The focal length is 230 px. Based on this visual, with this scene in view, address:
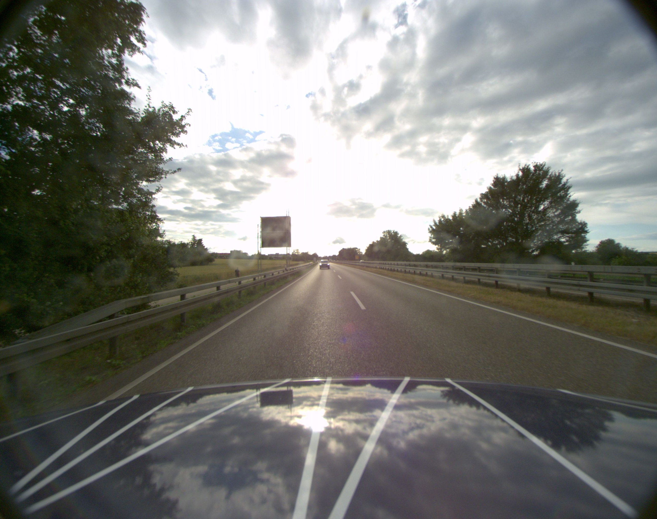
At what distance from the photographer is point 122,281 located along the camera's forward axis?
6.57 m

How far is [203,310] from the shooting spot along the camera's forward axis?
785cm

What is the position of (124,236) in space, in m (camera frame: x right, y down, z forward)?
(-5.64, -0.70, 6.34)

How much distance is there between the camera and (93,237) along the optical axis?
5.15 m

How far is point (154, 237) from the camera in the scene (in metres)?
8.17

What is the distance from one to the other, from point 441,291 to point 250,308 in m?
8.30

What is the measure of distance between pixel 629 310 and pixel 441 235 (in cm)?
3285

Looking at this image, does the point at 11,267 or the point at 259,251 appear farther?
the point at 259,251

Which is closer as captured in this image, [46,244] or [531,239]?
[46,244]

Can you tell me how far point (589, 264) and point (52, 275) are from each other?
3847 inches

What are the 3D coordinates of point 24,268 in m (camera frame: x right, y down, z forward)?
(-6.21, 0.12, 4.69)

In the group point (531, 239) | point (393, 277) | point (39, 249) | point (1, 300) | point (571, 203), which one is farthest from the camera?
point (531, 239)

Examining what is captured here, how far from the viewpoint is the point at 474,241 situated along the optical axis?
31.7 metres

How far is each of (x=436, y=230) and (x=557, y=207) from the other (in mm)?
15111

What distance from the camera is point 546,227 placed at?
22.6 metres

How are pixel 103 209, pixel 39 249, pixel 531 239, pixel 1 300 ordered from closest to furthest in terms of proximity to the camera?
pixel 1 300 < pixel 39 249 < pixel 103 209 < pixel 531 239

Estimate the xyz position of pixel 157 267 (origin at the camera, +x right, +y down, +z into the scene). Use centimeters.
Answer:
(-592, 19, 790)

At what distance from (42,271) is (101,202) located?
2.22m

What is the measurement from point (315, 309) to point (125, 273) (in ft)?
18.8

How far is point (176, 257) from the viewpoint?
9.03 meters

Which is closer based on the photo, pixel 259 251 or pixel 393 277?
pixel 393 277

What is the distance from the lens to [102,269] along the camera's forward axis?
18.0ft

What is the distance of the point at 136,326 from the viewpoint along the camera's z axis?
13.9 ft
